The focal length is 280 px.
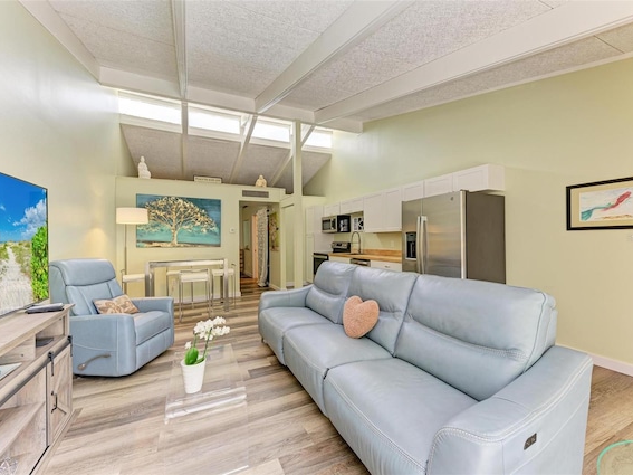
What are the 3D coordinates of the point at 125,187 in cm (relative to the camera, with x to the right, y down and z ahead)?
(-349, -92, 510)

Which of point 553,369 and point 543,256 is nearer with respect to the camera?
point 553,369

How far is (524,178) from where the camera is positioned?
3233 millimetres

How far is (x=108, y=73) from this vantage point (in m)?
3.74

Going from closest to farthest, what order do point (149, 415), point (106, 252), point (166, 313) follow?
point (149, 415)
point (166, 313)
point (106, 252)

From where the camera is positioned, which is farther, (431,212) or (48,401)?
(431,212)

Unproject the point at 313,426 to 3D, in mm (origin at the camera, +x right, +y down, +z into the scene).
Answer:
(-24, 1229, 1854)

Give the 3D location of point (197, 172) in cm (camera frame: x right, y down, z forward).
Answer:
(-306, -166, 719)

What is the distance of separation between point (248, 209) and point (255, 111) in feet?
16.4

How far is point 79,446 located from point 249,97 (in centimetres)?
439

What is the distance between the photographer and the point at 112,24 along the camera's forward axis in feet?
9.36

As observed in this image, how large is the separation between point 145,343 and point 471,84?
4.42m

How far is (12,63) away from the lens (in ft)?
6.69

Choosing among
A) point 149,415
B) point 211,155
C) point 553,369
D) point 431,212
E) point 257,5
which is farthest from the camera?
point 211,155

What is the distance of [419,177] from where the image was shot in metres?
4.52

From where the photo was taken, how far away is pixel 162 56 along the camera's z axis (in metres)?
3.45

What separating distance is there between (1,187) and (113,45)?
258 centimetres

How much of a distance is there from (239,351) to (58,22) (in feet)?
12.2

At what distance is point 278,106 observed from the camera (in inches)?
182

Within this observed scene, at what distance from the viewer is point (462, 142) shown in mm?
3840

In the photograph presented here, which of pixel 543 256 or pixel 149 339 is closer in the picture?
pixel 149 339

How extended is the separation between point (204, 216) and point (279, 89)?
3027 mm

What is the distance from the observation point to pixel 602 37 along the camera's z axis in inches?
91.1
